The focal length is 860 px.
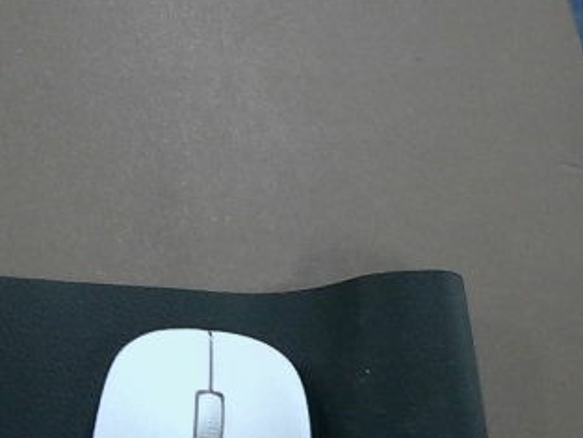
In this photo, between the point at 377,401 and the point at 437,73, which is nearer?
the point at 377,401

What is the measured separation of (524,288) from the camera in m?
0.292

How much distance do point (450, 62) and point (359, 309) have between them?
11.6 centimetres

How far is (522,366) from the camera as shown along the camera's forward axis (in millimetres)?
281

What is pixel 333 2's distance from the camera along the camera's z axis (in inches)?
12.46

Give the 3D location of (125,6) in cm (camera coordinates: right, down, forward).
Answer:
(-5.7, -7.3, 29.4)

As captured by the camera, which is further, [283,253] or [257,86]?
[257,86]

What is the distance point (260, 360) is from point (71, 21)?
132mm

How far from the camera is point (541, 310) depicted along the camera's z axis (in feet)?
0.954

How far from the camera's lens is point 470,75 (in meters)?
0.320

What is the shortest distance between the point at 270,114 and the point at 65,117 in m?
0.067

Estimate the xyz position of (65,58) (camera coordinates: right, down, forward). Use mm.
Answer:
(-74, -53, 281)

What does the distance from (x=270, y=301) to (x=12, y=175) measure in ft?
0.287

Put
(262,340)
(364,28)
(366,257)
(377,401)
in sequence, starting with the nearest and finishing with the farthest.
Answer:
(377,401) < (262,340) < (366,257) < (364,28)

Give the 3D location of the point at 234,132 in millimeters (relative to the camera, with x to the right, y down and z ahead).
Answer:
(-19, -29, 286)

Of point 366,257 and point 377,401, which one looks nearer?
point 377,401

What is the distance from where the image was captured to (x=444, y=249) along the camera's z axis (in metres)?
0.290

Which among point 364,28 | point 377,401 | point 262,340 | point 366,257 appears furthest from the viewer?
point 364,28

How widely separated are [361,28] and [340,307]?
113 millimetres

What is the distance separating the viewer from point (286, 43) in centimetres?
30.5

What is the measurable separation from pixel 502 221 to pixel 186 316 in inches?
4.56

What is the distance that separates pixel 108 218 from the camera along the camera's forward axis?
0.264 meters

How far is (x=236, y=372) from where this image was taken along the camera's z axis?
9.22 inches
